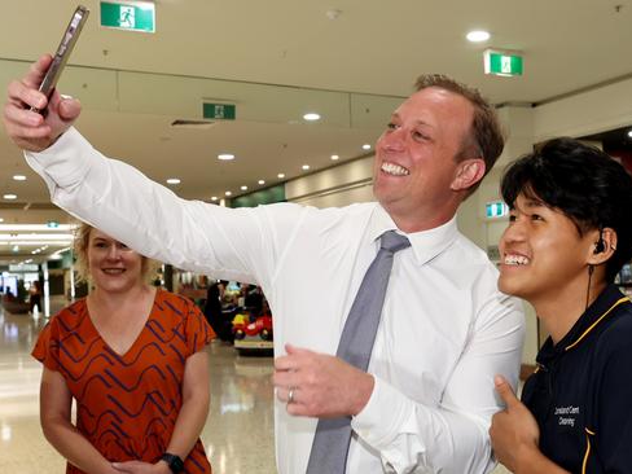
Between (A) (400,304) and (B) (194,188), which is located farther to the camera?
(B) (194,188)

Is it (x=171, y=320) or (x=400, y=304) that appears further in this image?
(x=171, y=320)

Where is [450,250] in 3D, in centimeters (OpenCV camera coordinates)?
(32, 3, 172)

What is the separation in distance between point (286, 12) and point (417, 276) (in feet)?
15.3

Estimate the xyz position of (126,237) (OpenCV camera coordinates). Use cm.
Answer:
(-36, 0, 141)

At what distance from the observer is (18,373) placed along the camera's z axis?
10580 millimetres

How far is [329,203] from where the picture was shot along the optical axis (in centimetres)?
1371

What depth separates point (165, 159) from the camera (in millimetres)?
12260

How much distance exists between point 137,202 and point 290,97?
7.20 metres

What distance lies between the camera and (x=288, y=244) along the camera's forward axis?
1.68m

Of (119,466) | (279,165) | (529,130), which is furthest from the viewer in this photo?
(279,165)

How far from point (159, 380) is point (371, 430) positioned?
3.83ft

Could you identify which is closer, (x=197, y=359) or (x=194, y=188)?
(x=197, y=359)

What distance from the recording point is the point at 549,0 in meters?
5.66

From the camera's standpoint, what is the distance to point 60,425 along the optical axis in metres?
2.24

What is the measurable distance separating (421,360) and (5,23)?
5709 millimetres

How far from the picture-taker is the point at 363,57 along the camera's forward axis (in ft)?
23.7

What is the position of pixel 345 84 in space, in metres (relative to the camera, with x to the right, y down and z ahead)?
(0.33, -1.74, 8.32)

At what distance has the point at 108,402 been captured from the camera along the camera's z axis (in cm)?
223

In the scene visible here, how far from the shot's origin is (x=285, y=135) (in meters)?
10.2

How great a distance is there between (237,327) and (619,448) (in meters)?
11.4

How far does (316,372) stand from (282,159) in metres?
11.6

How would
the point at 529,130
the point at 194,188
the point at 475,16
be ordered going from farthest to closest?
the point at 194,188, the point at 529,130, the point at 475,16
